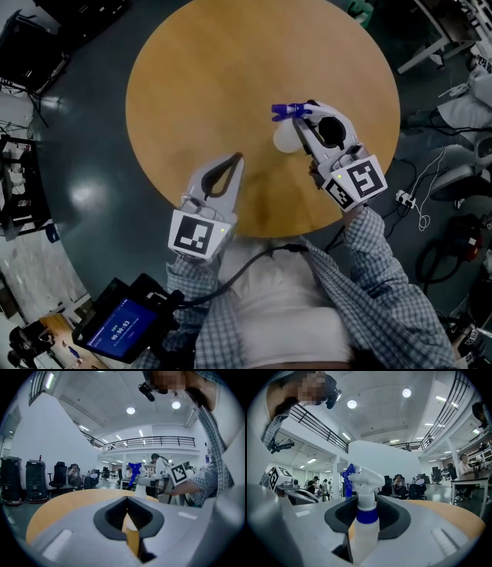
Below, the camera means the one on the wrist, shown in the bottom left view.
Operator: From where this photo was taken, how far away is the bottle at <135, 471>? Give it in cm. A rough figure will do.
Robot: Roughly 20 cm
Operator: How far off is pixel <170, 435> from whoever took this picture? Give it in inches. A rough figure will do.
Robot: Roughly 100 in
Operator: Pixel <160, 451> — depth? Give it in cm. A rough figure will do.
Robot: Roughly 269 cm
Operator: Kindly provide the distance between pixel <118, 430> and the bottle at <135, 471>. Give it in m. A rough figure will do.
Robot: Roughly 4.58 m
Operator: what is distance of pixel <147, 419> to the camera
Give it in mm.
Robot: Roughly 2835 mm
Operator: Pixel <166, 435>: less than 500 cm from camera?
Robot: Yes
